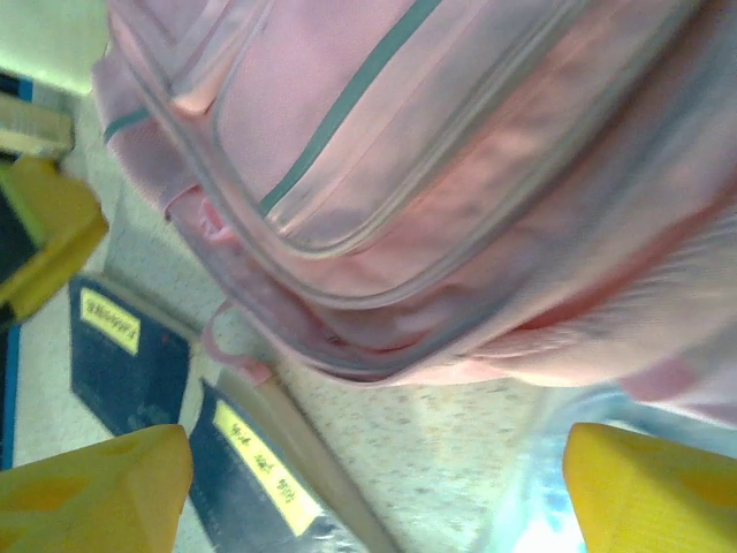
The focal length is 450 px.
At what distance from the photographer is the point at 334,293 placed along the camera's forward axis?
0.222 m

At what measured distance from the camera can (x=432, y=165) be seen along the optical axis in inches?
7.00

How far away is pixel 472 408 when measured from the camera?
225mm

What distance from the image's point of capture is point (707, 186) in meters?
0.123

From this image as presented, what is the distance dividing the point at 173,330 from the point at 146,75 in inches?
7.23

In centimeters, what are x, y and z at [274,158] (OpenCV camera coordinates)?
(-4.9, -6.2, 22.9)

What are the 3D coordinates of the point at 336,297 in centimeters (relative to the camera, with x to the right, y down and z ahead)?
(-1.6, 0.8, 22.1)

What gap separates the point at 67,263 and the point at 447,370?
19.4 cm

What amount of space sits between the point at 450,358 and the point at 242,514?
0.729ft

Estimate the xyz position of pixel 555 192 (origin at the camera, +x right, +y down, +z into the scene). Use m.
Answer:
(0.068, -0.032, 0.166)

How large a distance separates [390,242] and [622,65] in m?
0.107

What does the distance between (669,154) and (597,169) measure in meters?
0.034

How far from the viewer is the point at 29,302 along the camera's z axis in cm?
21.7

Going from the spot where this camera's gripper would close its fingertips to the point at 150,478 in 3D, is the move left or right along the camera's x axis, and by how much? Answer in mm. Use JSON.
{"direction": "left", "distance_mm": 40}

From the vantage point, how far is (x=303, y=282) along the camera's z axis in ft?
0.764

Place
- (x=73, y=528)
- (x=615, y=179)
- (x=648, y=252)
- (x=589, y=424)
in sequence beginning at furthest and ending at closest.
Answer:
(x=615, y=179) → (x=648, y=252) → (x=589, y=424) → (x=73, y=528)

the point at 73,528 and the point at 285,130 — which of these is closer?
the point at 73,528

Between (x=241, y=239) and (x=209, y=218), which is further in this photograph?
(x=209, y=218)

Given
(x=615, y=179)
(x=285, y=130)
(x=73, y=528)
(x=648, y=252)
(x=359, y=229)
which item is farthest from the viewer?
(x=285, y=130)

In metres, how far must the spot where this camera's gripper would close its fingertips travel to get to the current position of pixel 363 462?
0.182

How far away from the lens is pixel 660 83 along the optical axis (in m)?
0.146

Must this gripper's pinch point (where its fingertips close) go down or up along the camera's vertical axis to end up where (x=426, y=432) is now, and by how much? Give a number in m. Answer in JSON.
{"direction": "down", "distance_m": 0.046}

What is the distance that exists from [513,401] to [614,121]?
128mm

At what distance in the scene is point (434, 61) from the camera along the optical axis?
178mm

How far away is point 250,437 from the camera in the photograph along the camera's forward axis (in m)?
0.278

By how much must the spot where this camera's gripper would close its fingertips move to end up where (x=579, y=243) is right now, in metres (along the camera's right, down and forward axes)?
(0.061, -0.046, 0.041)

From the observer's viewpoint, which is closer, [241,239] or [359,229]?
[359,229]
